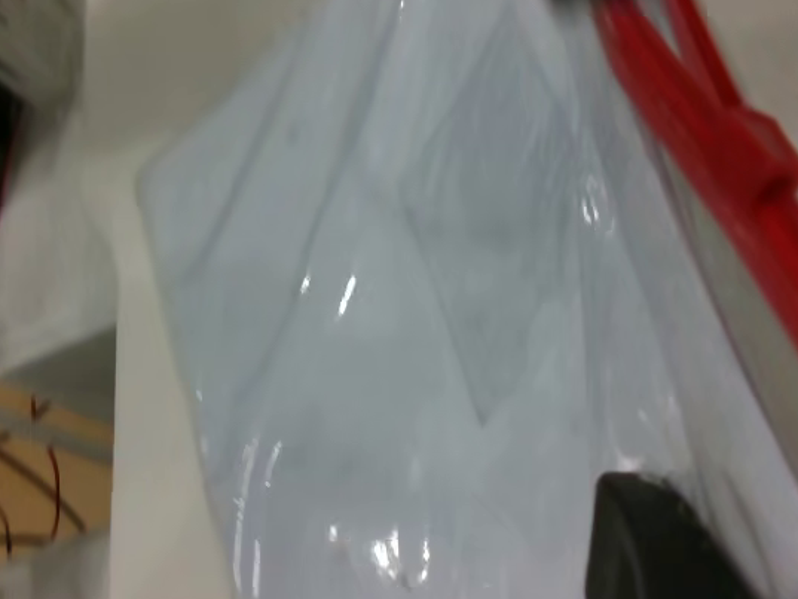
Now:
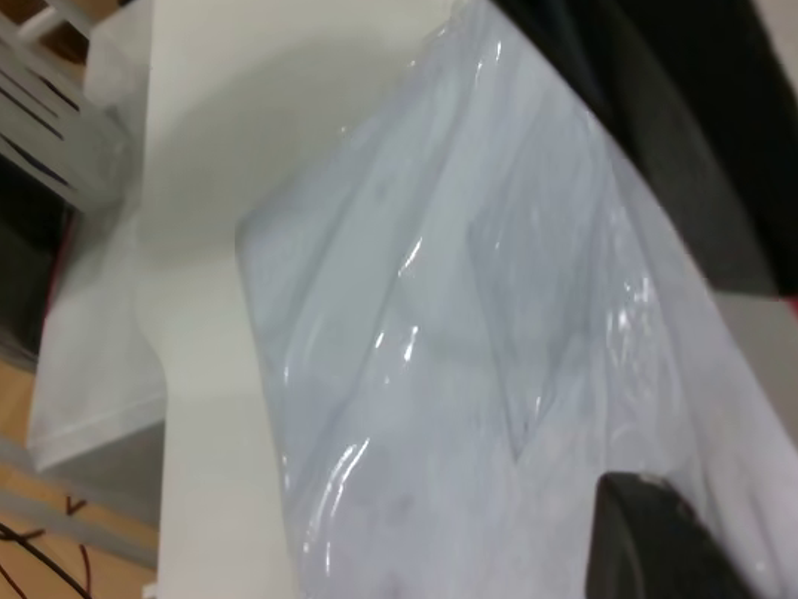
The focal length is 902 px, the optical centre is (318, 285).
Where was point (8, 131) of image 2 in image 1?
out of view
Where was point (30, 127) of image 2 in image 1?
out of view
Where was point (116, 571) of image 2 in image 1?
[85, 471]
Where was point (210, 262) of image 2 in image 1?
[161, 138]
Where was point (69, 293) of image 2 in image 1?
[22, 189]
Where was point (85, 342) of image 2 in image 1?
[41, 241]
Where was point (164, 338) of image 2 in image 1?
[114, 220]
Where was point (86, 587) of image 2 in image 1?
[56, 489]
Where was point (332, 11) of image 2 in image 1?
out of view
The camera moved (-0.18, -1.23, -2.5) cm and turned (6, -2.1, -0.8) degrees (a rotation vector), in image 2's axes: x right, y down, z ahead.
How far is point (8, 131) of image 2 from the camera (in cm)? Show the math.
In image 1: out of view, so can't triangulate
Depth ≈ 101.6 cm
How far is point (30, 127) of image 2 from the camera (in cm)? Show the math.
In image 1: out of view, so can't triangulate
Depth ≈ 103.3 cm
